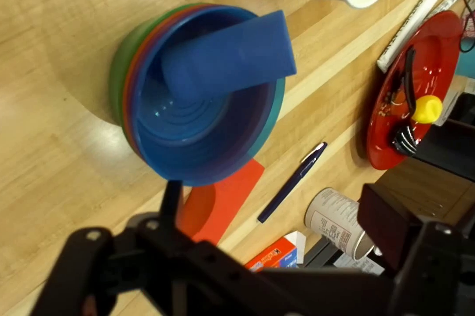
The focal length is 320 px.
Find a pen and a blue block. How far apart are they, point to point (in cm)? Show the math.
Pen: pixel (293, 181), depth: about 42.5 cm
Blue block: pixel (235, 57), depth: about 18.7 cm
Difference across the image: about 12.9 cm
Depth difference = 42.5 - 18.7 = 23.8 cm
Distance = sqrt(difference across the image^2 + depth difference^2) = sqrt(12.9^2 + 23.8^2) = 27.1 cm
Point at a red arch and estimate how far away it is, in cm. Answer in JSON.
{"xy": [235, 197], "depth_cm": 30.9}
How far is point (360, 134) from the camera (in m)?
0.511
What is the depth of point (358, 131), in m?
0.501
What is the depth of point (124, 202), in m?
0.274
